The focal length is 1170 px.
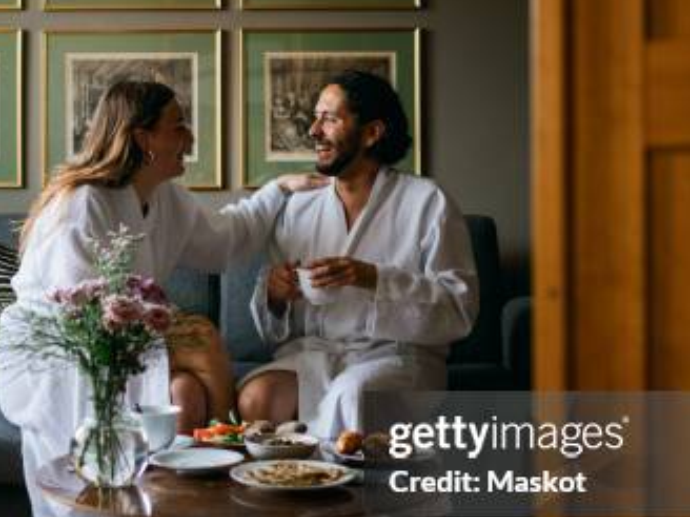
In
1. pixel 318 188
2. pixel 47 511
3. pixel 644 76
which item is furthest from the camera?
pixel 318 188

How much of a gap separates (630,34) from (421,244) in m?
1.99

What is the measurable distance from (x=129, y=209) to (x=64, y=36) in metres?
1.12

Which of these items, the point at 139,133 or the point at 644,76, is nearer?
the point at 644,76

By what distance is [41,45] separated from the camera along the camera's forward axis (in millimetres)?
4150

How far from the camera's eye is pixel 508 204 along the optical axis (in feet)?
13.9

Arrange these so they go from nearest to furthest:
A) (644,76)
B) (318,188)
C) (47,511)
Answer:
(644,76) < (47,511) < (318,188)

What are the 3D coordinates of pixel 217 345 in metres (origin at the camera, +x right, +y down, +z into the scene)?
(-0.36, 0.25, 3.29)

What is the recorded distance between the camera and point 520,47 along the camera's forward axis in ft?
13.8

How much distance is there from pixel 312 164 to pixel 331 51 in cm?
40

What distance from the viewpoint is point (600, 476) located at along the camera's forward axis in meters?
1.42

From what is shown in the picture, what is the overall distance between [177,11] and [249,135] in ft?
1.66

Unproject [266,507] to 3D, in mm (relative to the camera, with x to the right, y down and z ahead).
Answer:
(-152, 482, 2241)

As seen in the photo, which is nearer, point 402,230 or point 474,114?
point 402,230

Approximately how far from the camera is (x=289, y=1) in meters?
4.16

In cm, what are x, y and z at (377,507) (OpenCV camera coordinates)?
(6, 49, 229)

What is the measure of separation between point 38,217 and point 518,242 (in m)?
1.78

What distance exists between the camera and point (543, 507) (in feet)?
4.68

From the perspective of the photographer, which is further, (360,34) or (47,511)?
(360,34)

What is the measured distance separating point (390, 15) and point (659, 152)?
2878 millimetres

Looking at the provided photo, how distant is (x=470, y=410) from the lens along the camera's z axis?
11.3 ft

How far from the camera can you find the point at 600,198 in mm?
1428

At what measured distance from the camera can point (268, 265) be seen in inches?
141
